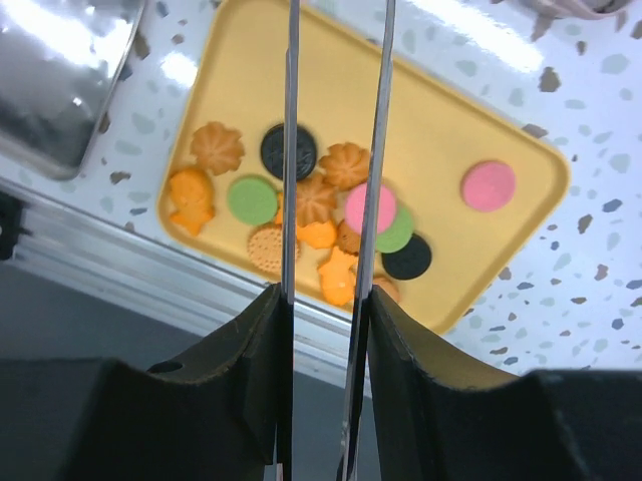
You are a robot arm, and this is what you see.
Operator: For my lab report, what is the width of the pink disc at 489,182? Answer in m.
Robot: 0.045 m.
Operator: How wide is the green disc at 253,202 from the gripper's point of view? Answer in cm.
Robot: 4.3 cm.
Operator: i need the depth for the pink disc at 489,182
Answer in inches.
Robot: 13.0 in.
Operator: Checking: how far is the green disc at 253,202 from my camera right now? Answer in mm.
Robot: 340 mm.
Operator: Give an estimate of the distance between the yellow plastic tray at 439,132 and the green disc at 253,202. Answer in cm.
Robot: 16.5 cm.
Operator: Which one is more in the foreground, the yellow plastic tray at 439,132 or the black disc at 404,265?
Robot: The yellow plastic tray.
